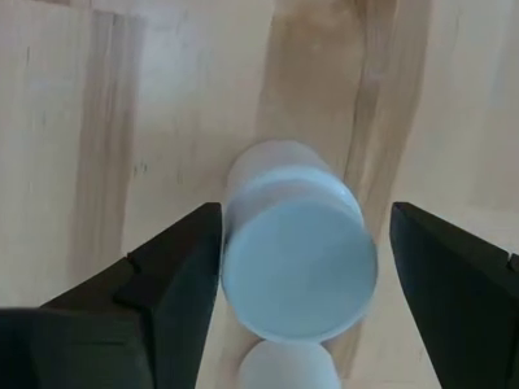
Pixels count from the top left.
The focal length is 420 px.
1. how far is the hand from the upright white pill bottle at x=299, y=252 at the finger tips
0.017 meters from the fingertips.
